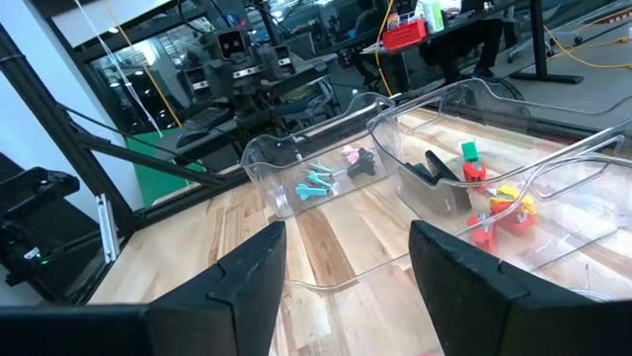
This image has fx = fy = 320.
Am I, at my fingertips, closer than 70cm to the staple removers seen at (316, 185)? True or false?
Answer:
true
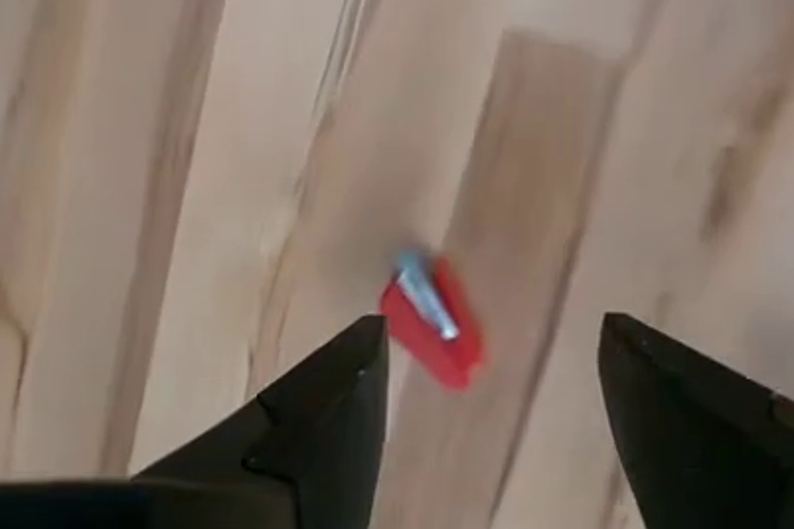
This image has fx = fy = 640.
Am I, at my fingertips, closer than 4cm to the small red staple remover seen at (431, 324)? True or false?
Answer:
false
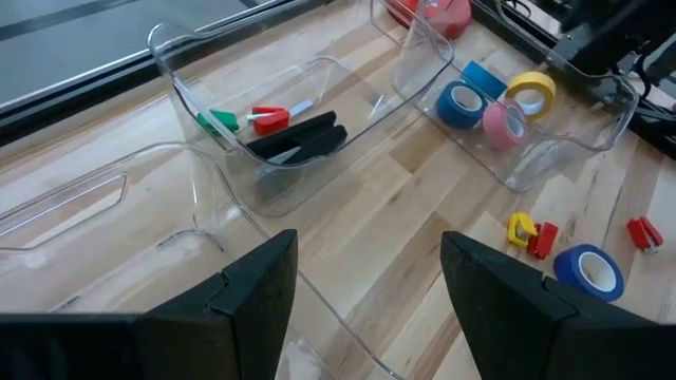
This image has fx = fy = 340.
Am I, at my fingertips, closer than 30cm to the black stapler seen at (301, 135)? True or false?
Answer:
true
